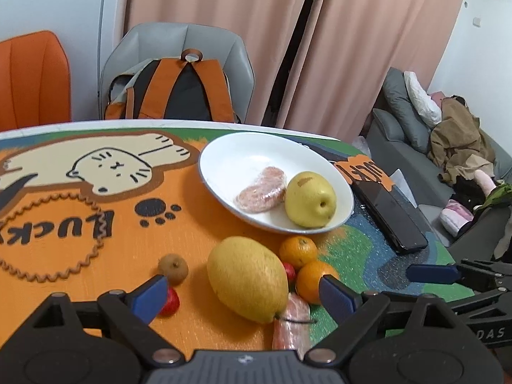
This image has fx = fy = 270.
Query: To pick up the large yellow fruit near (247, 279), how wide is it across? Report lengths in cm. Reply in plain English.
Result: The large yellow fruit near (247, 279): about 7.5 centimeters.
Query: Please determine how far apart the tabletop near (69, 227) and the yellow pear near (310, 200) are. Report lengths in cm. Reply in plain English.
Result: Close to 26.7 centimeters.
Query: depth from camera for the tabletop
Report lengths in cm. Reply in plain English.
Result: Somewhere near 24.7 centimeters.
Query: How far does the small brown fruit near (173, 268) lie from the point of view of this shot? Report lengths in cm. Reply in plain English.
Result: It's about 22.2 centimeters away.
